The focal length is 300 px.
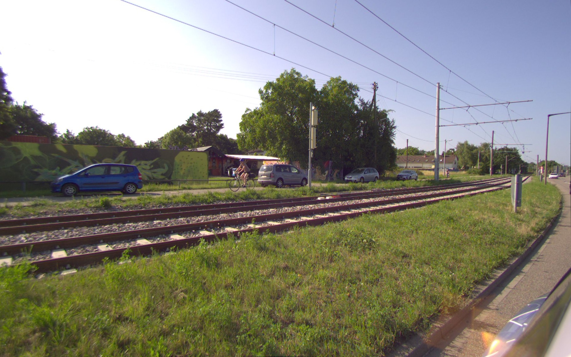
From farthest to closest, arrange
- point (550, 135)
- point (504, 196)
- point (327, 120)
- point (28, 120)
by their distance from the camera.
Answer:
point (28, 120) > point (550, 135) > point (327, 120) > point (504, 196)

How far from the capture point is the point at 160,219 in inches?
306

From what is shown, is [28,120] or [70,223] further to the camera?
[28,120]

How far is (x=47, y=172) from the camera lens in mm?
20351

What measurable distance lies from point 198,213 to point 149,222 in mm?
1512

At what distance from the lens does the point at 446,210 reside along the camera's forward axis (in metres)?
7.42

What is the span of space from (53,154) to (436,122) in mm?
33814

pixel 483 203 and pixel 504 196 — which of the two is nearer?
pixel 483 203

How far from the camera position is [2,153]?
62.0 feet

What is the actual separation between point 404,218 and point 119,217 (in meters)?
7.64

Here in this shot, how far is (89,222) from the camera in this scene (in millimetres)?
6778

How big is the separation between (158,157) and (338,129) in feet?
62.5

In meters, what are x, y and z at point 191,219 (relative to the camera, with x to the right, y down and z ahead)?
(-2.32, 1.09, 7.54)

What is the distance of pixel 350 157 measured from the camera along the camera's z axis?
3720 centimetres

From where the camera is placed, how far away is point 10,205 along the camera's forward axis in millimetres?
9708

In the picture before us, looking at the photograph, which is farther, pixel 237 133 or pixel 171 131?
pixel 171 131

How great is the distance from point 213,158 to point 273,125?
22289 millimetres

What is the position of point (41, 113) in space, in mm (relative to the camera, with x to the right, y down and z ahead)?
(-45160, -11166, 55426)

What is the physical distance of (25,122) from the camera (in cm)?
5319

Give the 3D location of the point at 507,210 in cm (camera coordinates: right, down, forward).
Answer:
(733, 110, 958)

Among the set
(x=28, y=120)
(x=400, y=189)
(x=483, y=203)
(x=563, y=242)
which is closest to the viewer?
(x=563, y=242)

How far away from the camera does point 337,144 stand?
35.2 m

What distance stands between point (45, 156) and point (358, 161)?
29.1 metres
